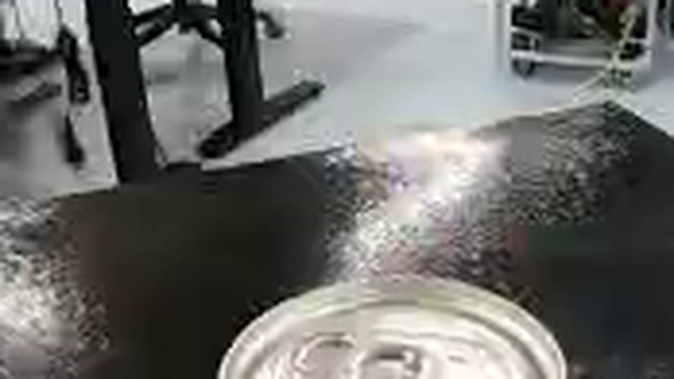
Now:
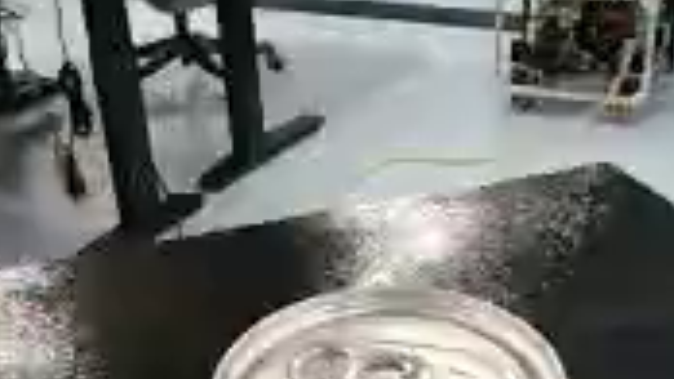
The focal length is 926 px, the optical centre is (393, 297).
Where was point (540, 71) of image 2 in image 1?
[541, 36]
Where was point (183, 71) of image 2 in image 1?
[181, 39]
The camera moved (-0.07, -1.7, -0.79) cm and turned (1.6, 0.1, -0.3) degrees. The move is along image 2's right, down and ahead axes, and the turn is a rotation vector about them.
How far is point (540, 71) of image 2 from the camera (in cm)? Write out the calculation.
In image 1: (541, 36)
Lens distortion: small
With the camera's turn undone = (541, 36) rotated by (-1.6, -0.1, 0.3) degrees = (540, 65)
Disparity in y = 65 - 71 = -6 px, too small to triangulate
Depth: about 292.4 cm
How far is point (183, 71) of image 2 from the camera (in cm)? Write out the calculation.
In image 1: (181, 39)
Lens distortion: small
With the camera's turn undone = (181, 39) rotated by (-1.6, -0.1, 0.3) degrees = (182, 65)
Disparity in y = 65 - 71 = -6 px, too small to triangulate
Depth: about 342.5 cm
